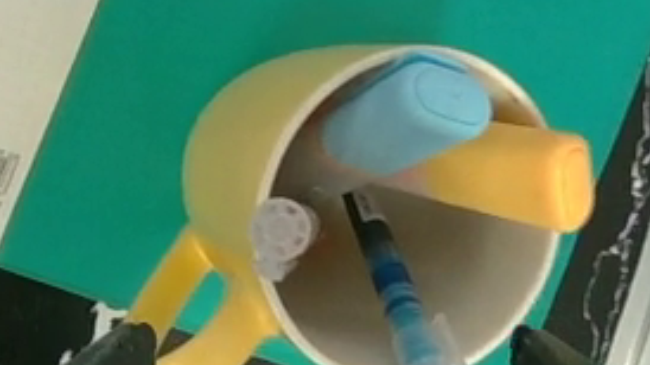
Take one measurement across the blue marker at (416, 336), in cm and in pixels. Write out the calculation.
Actual span ≈ 1.4 cm
Edges: (394, 346), (446, 323)
Span in the image = √((446 − 394)² + (346 − 323)²) = 57 px
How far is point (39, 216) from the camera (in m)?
0.279
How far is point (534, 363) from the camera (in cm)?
12.7
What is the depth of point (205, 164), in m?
0.252
